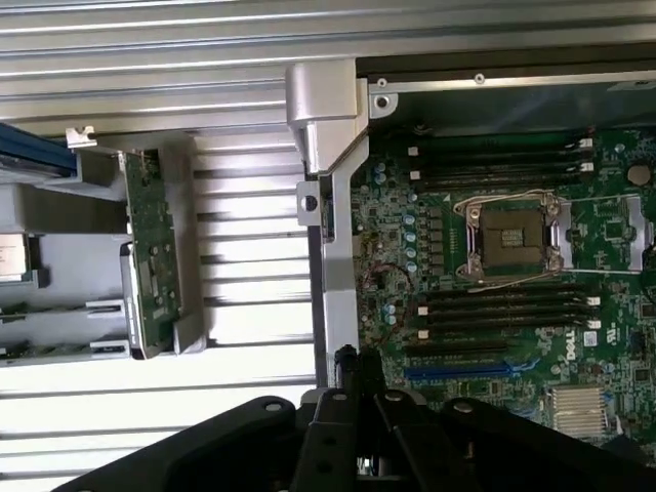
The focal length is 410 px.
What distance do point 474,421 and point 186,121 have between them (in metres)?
0.361

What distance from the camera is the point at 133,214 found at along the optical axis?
0.296 m

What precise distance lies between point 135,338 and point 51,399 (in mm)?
165

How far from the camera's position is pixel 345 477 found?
0.072 meters

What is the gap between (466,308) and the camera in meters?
0.356

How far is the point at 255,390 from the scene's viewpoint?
0.380 m

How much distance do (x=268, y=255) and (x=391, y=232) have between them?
11.5cm

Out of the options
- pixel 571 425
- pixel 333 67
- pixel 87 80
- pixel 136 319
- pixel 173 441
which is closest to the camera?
pixel 173 441

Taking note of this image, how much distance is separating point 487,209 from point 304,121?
0.212m

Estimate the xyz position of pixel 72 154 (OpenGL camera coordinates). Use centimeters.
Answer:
(-21.1, 8.0, -33.1)

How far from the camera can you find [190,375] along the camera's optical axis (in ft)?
1.250

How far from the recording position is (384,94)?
0.207m

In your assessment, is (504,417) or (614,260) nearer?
(504,417)

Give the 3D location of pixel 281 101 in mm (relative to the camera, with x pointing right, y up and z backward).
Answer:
(-42, 137, -370)

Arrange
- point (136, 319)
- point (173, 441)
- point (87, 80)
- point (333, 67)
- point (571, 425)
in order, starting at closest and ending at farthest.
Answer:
point (173, 441), point (333, 67), point (136, 319), point (571, 425), point (87, 80)

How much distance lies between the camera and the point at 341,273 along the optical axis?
0.216m

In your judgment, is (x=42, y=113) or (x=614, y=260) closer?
(x=614, y=260)

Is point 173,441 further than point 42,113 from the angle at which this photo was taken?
No

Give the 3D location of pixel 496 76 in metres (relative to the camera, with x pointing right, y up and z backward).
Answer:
(0.086, 0.089, -0.204)

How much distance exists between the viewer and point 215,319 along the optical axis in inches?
14.96

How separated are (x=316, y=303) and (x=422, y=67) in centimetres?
22.0

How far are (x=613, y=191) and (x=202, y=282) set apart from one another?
1.244 feet

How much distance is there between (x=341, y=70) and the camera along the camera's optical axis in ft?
0.669
